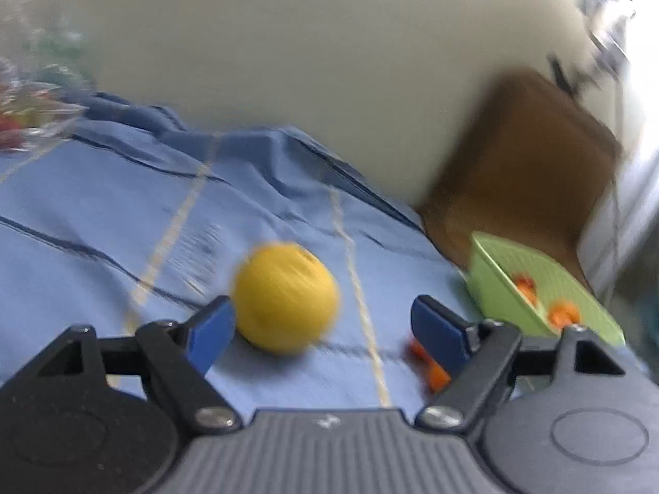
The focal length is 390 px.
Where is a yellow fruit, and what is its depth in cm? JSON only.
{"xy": [286, 297], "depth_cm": 19.9}
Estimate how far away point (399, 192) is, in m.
0.533
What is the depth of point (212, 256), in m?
0.272
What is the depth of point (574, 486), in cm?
3.7
